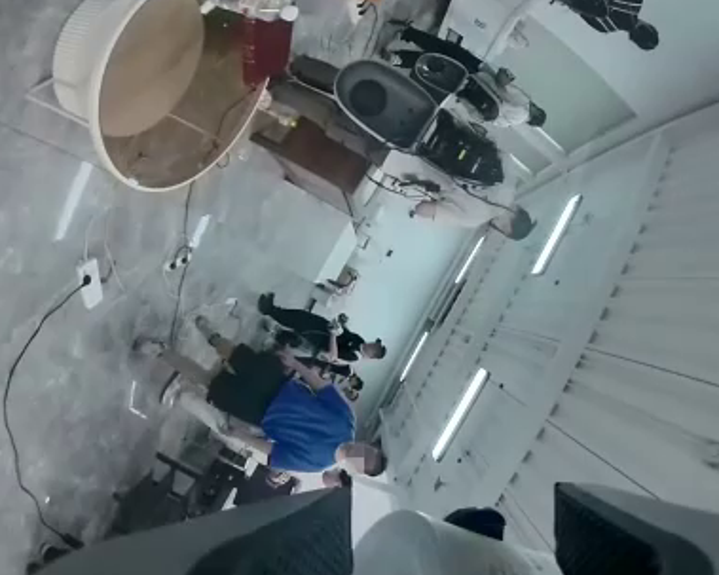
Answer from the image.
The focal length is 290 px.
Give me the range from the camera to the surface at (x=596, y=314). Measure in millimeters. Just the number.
1935

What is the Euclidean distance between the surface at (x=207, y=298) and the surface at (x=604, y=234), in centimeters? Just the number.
388.4

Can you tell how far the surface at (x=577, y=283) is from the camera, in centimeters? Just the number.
247.6

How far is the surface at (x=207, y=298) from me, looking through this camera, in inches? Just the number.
92.0

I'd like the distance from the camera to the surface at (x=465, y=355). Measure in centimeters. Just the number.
427.9

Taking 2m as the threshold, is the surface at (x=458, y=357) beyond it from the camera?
yep

